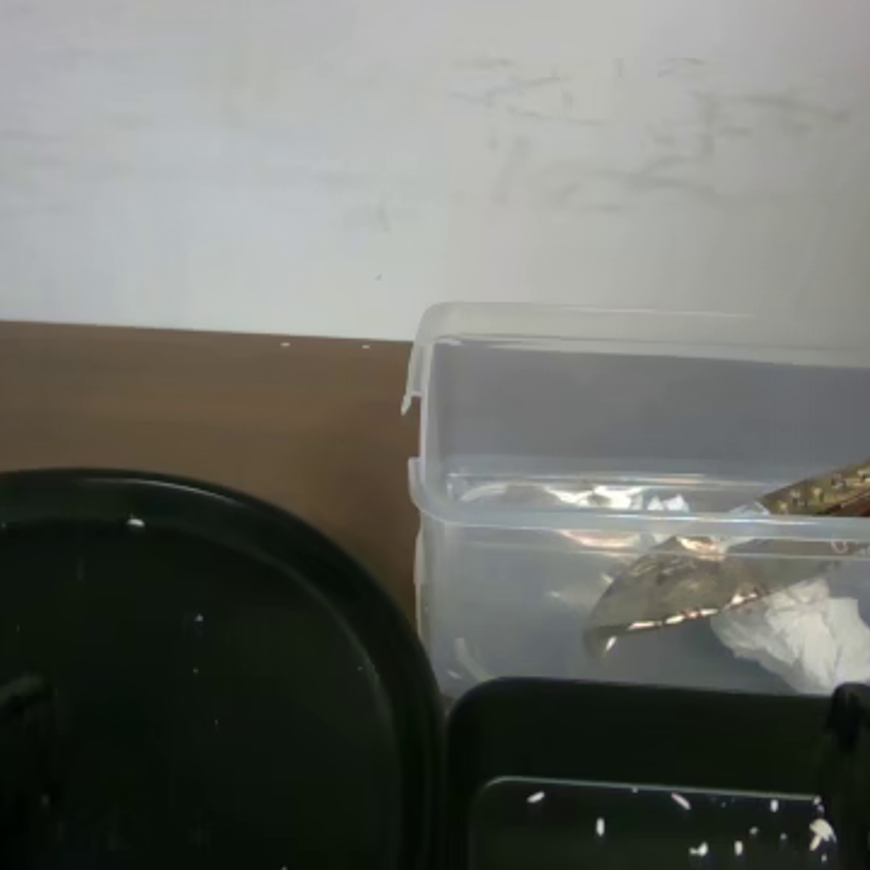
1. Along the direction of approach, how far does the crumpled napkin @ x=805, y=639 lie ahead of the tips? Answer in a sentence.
Measured along the approach axis, the fingertips are short of the crumpled napkin @ x=805, y=639 by 16.5cm.
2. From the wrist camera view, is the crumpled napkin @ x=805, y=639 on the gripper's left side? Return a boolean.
false
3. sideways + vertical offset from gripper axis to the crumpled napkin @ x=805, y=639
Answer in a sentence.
Aligning the claw with the crumpled napkin @ x=805, y=639 in the gripper's own frame takes 13.8cm to the right and 12.2cm down.
